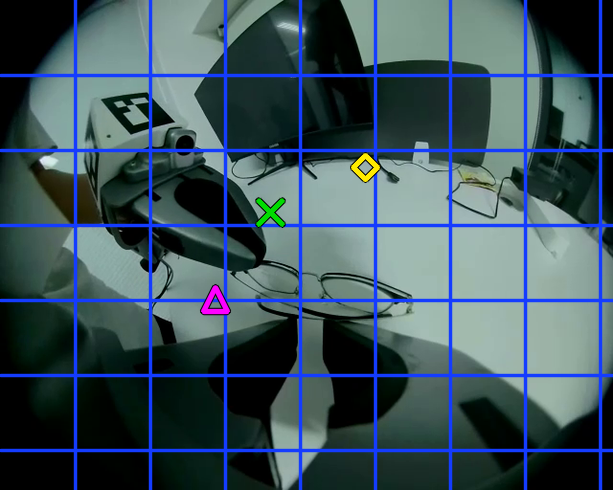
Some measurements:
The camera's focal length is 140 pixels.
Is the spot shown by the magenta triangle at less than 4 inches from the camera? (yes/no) no
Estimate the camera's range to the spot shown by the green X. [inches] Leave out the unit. 11.9
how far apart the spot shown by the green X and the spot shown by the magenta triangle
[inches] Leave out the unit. 7.8
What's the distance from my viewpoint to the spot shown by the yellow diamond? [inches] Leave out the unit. 13.7
